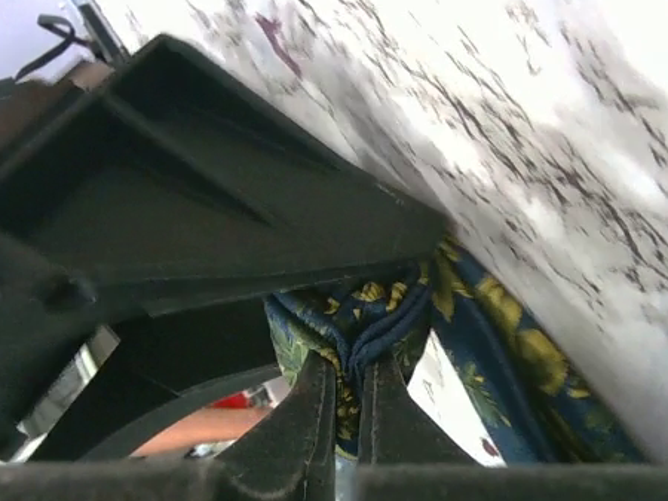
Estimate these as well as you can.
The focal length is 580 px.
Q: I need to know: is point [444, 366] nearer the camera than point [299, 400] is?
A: No
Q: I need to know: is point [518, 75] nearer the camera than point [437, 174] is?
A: Yes
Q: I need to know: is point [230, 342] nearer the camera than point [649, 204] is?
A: No
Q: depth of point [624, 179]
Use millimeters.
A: About 85 mm
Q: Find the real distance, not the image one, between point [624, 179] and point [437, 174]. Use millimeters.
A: About 54 mm
